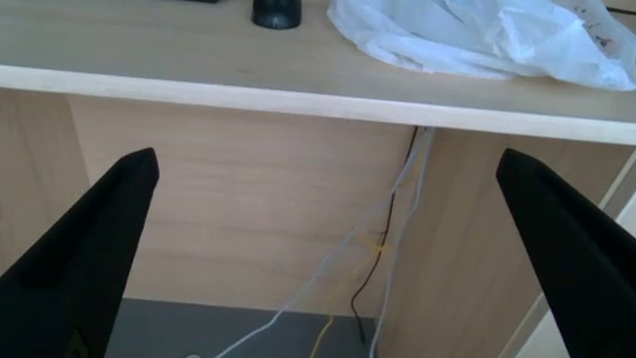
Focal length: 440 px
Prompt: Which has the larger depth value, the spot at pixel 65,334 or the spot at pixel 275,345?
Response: The spot at pixel 275,345 lies farther out.

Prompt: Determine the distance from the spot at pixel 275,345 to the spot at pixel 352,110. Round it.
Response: My estimate is 0.93 m.

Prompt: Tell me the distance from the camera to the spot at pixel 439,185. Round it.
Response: The depth is 0.79 m.

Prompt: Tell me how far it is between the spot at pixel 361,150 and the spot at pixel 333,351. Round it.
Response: 0.56 m

